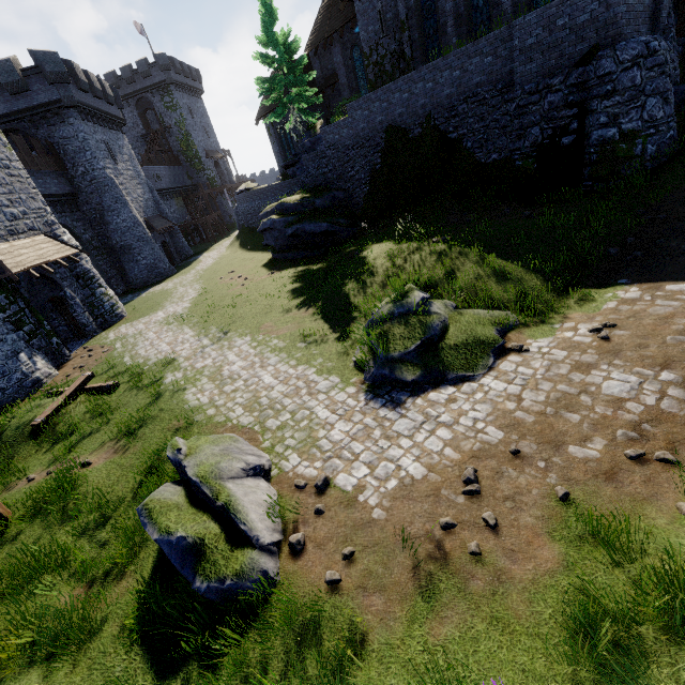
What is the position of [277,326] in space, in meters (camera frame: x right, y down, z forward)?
(-2.59, -0.62, 13.71)

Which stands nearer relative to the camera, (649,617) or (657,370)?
(649,617)

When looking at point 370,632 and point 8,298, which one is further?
point 8,298

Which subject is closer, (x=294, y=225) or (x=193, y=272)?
(x=294, y=225)

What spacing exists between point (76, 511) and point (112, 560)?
1654 millimetres

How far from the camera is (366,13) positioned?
21.8 m

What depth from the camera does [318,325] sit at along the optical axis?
1273cm

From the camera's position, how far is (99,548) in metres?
6.28

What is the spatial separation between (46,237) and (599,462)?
2524cm

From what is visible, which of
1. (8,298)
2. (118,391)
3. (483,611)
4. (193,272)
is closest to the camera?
(483,611)

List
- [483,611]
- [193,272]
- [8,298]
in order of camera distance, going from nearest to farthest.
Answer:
[483,611] → [8,298] → [193,272]

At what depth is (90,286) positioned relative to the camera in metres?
20.9

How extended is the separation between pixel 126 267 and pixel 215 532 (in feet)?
106

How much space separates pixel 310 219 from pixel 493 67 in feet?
40.5

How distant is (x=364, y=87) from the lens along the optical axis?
27797 millimetres

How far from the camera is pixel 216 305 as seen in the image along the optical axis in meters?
18.9

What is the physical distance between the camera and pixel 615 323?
25.2 ft

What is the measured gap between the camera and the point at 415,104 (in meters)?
17.5

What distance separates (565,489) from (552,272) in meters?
7.61

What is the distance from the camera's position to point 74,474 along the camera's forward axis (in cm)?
810

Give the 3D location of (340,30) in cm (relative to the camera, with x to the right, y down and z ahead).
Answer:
(-12, -2397, 2631)

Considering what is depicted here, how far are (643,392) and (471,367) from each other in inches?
118

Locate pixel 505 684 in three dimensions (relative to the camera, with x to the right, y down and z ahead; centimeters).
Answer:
(159, 332, 333)
